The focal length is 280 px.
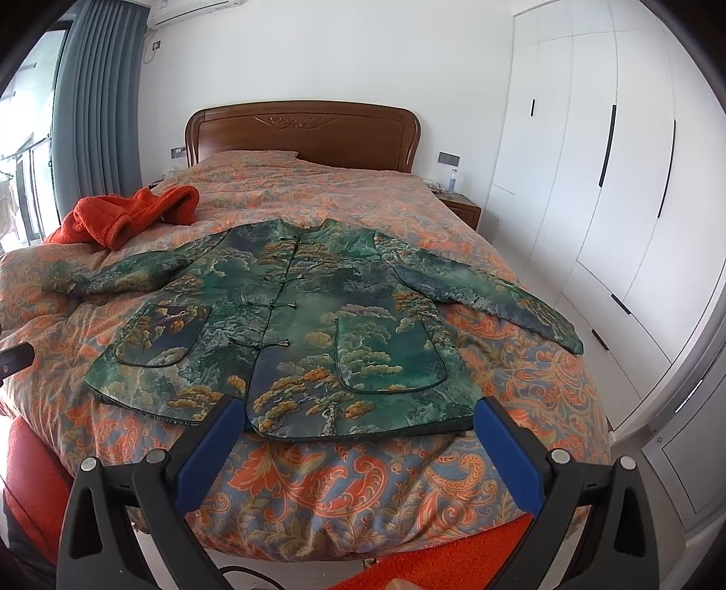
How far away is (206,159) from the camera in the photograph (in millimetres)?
1540

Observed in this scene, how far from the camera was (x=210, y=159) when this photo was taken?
152.5cm

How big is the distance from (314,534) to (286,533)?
3.0cm

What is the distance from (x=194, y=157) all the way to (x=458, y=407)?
94.79 inches

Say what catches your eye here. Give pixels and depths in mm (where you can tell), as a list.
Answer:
- grey curtain (95, 114)
- wooden headboard (300, 132): 1691 mm

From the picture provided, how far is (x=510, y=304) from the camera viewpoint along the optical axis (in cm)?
48.8

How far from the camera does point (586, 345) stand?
1.086 meters

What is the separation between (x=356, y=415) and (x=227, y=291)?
332 millimetres

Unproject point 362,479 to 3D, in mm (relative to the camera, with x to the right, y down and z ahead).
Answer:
(5, 174, 253)

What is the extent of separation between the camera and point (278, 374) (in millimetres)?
321

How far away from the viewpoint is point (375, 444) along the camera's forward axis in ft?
0.945

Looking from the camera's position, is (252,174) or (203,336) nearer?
(203,336)

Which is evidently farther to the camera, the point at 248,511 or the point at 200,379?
the point at 200,379

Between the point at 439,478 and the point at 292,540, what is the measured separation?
17.2cm

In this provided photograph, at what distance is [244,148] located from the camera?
170.7cm

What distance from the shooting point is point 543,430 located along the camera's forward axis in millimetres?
281

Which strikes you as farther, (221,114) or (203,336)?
(221,114)

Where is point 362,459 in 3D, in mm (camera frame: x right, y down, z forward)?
(5, 158, 272)
